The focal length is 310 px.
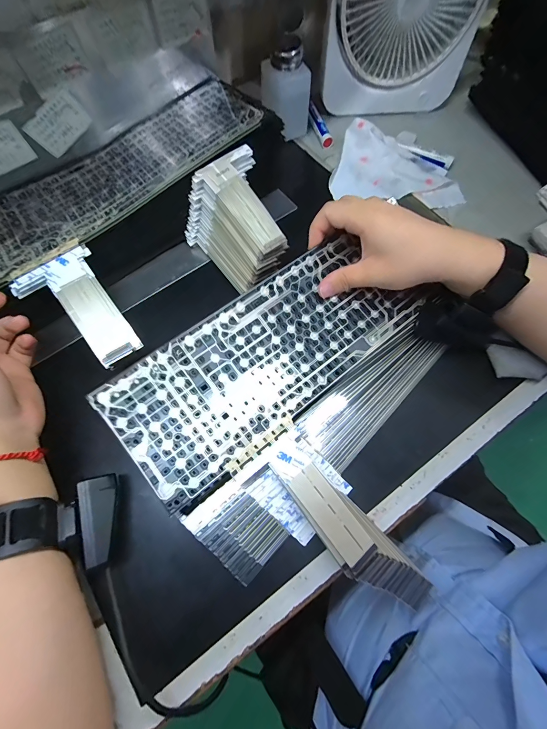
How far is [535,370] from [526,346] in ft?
0.087

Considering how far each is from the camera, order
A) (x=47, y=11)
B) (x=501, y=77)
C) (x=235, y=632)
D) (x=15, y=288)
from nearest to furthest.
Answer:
(x=47, y=11) < (x=235, y=632) < (x=15, y=288) < (x=501, y=77)

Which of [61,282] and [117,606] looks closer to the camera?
[117,606]

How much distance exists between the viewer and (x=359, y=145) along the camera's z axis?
16.73 inches

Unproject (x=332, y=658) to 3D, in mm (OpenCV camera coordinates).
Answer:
(60, 298, 312)

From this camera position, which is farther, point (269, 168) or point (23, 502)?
point (269, 168)

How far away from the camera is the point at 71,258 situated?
0.993 ft

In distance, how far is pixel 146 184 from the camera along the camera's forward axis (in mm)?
327

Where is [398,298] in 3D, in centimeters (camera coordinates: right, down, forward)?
(13.1, -7.0, 32.3)

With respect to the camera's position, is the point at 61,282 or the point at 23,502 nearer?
the point at 23,502

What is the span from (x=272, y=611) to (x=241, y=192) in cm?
38.7

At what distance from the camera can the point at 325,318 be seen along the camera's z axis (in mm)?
308

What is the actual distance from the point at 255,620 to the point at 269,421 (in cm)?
16.2

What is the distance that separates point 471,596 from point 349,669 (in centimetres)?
16.3

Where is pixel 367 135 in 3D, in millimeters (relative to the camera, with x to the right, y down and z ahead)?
(126, -309, 416)

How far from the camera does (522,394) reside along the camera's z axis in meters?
0.321

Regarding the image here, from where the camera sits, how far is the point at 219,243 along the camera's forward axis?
351mm

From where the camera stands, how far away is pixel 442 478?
290 mm

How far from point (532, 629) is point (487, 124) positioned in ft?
2.073

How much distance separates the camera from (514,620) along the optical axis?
0.221m

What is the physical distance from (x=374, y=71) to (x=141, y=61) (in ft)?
1.029

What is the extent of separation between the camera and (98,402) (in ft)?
0.840

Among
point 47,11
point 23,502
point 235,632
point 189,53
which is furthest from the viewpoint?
point 189,53
